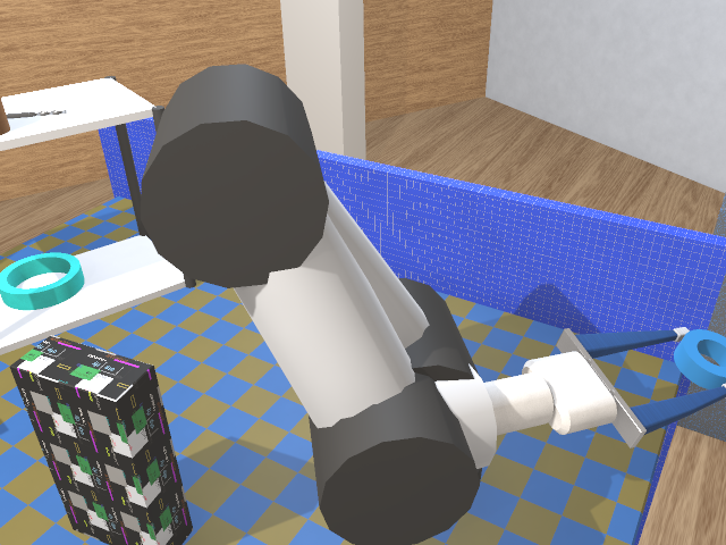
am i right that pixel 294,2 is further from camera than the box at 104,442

yes

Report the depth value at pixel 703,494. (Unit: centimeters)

around 148.9 cm

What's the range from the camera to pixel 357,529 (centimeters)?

around 45.3 cm

